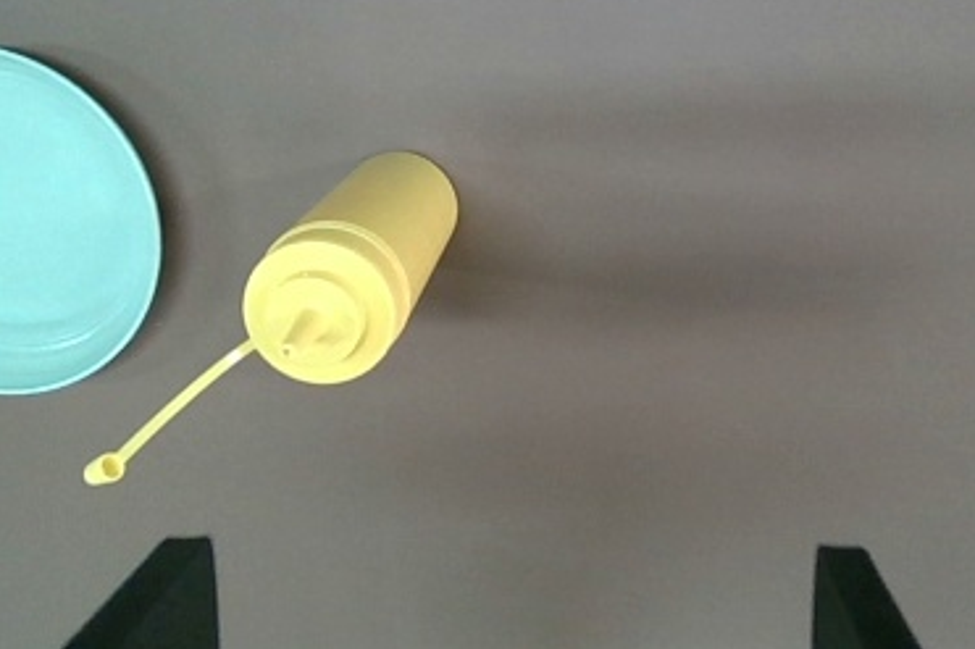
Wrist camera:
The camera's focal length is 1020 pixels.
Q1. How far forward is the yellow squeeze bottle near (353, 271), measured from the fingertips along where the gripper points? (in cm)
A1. Close to 23 cm.

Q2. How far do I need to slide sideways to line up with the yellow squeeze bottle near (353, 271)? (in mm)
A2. Probably 80 mm left.

